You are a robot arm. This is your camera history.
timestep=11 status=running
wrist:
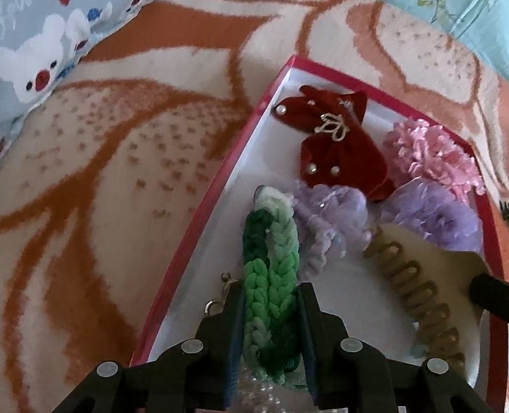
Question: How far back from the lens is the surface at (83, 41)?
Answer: about 20.4 cm

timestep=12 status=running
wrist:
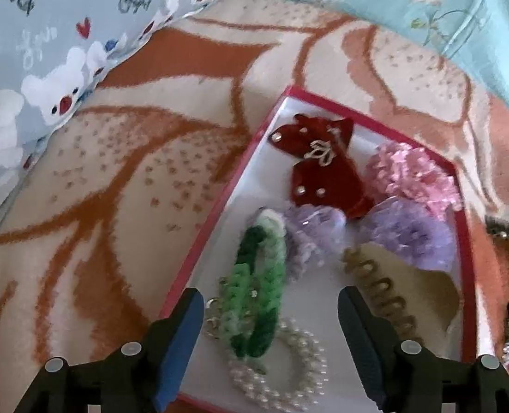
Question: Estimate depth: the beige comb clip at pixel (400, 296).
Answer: about 15.7 cm

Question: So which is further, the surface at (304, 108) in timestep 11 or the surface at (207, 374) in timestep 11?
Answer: the surface at (304, 108) in timestep 11

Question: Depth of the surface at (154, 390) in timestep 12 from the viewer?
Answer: about 6.2 cm

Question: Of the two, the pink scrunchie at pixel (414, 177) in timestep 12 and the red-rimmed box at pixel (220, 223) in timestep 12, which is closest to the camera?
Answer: the red-rimmed box

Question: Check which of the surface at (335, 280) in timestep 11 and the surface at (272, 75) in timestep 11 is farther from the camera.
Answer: the surface at (272, 75) in timestep 11

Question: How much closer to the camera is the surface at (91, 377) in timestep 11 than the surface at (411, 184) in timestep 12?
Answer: 15.8 cm

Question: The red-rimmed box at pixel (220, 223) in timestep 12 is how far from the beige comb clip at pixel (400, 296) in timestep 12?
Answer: about 13.0 cm

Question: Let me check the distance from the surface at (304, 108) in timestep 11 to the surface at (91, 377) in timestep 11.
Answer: about 22.7 cm

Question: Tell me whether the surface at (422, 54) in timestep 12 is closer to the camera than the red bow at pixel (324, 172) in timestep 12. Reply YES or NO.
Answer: NO

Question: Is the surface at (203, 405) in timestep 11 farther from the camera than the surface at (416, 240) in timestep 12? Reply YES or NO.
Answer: NO

